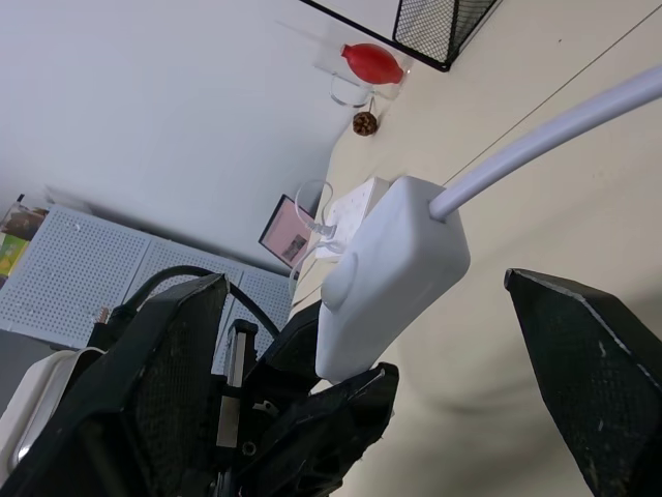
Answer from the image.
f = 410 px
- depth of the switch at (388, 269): 0.083 meters
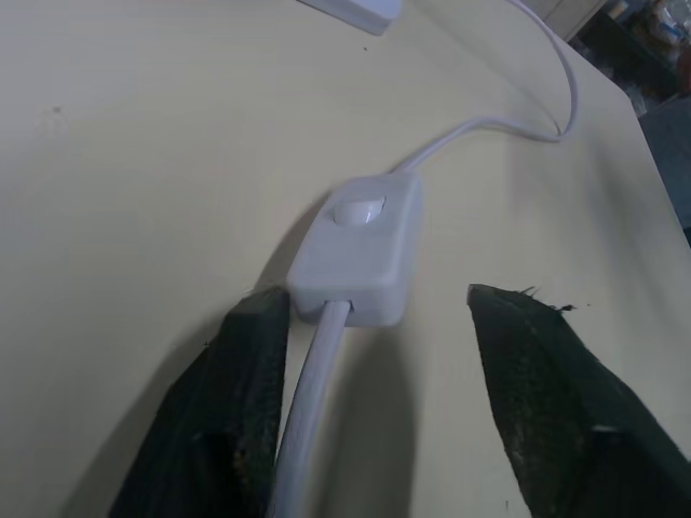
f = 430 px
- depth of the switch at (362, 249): 0.100 meters
